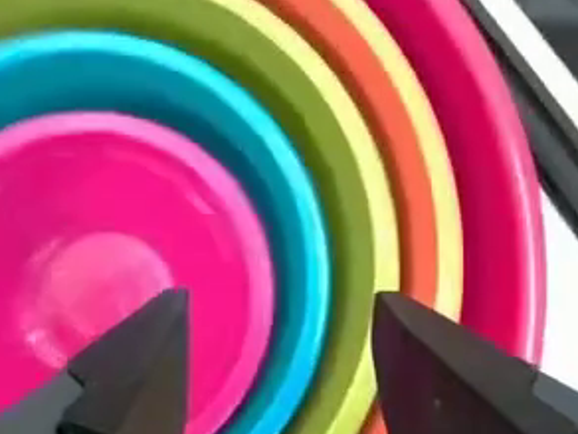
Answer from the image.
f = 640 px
### Give a pixel on a magenta pink bowl, and its distance along the optical axis in cm. Not visible? Then just say n/a.
<52, 278>, 22.4cm

### does the camera sit more than 9.5cm from point <489, 433>
no

### Say the depth of point <293, 302>.
I'd say 21.0cm.

